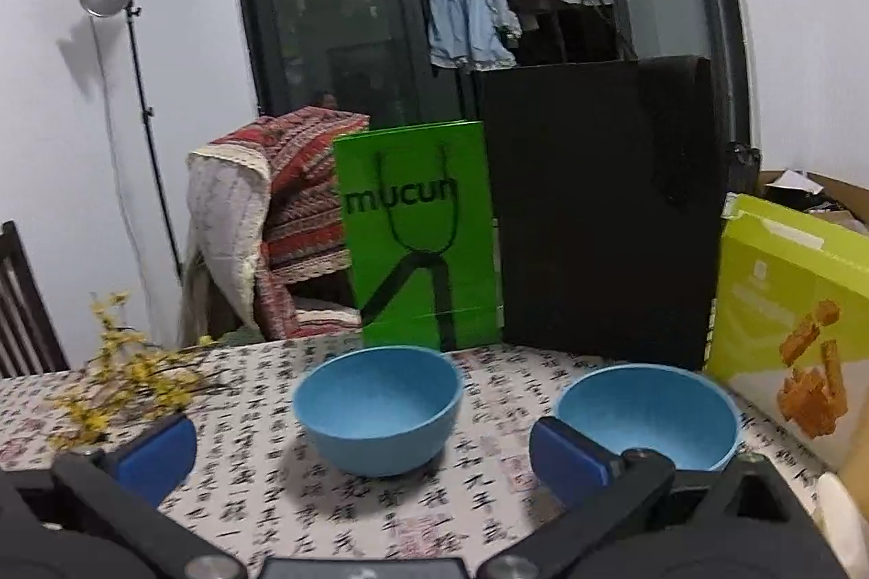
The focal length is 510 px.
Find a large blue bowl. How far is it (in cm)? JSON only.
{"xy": [380, 409], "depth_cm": 51.0}
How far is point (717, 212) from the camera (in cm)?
42.3
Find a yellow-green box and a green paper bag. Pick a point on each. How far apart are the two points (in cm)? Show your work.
Yellow-green box: pixel (777, 263), depth ≈ 35.5 cm
Green paper bag: pixel (414, 186), depth ≈ 56.9 cm
Gap in the image plane ≈ 33.5 cm
Depth gap = 56.9 - 35.5 = 21.4 cm
Total distance = √(gap in the image plane² + depth gap²) = √(33.5² + 21.4²) = 39.8 cm
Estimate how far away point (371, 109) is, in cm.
203.0
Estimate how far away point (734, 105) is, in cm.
196.8
